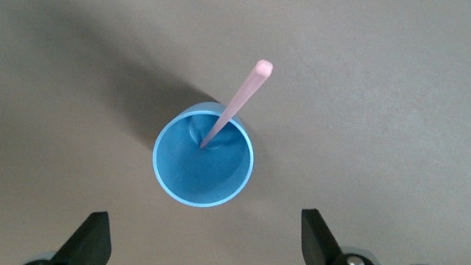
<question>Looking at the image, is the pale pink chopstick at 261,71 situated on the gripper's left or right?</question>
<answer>Right</answer>
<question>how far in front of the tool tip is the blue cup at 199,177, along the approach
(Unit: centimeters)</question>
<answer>13.8 cm</answer>
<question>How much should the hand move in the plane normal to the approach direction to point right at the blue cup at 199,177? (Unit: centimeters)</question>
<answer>Left: 1.5 cm; down: 3.2 cm</answer>
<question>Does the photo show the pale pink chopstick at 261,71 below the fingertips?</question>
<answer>No</answer>
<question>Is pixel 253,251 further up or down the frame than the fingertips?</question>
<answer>Down</answer>
